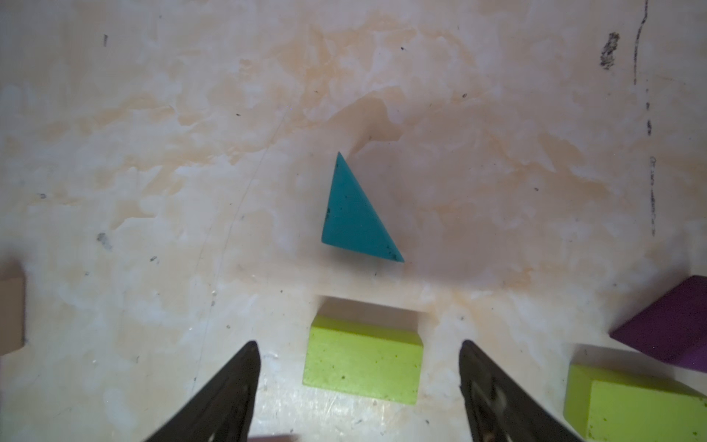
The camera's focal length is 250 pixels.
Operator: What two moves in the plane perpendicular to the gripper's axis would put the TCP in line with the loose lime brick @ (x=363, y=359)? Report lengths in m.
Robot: right 0.004, down 0.031
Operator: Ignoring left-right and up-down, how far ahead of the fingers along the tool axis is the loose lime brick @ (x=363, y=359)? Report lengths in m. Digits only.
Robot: 0.022
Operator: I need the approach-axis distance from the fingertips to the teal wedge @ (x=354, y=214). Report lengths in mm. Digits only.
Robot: 41
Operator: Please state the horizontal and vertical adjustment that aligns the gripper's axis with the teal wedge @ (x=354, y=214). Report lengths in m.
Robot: left 0.001, up 0.038
